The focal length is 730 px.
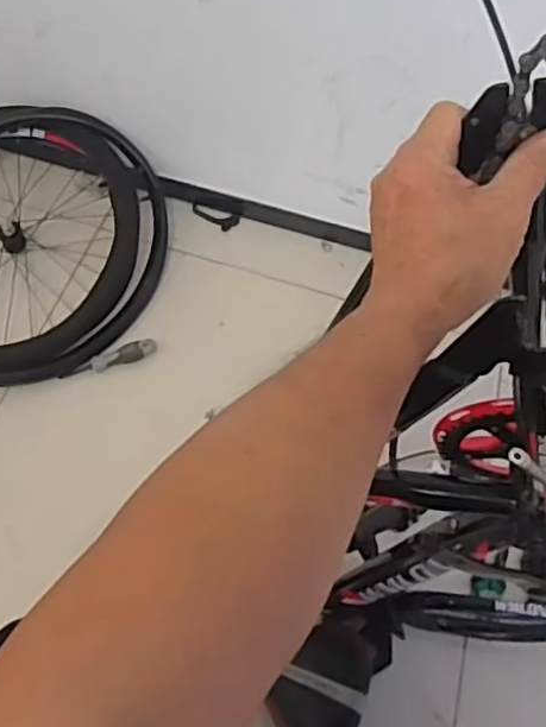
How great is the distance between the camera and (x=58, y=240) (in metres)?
1.368

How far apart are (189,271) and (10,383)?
0.390m

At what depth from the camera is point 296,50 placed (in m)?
1.131

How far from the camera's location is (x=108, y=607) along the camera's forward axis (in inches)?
9.98

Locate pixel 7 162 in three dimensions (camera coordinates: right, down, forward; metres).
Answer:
(-0.522, -0.398, 1.352)

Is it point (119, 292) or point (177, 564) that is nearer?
point (177, 564)

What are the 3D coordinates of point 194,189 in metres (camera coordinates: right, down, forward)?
(-0.162, -0.357, 1.431)

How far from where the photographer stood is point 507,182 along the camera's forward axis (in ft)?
1.276

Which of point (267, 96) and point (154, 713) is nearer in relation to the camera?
point (154, 713)

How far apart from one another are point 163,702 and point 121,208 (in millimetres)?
1204

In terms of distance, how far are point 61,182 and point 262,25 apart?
0.526 metres

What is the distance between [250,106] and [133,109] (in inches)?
9.29

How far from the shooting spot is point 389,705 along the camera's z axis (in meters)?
1.095

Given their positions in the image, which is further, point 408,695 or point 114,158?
point 114,158

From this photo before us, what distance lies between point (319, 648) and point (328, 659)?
0.019m

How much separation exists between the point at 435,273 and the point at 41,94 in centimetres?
117.4

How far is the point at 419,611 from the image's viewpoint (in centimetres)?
107.7

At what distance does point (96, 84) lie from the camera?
1310 mm

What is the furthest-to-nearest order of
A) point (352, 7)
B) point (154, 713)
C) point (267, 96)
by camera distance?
point (267, 96), point (352, 7), point (154, 713)

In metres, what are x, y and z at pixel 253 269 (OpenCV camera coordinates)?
(-0.043, -0.193, 1.421)

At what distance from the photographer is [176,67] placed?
1252 millimetres

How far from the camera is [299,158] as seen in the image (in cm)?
130.2

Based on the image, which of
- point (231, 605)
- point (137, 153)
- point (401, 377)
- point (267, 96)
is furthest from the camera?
point (137, 153)
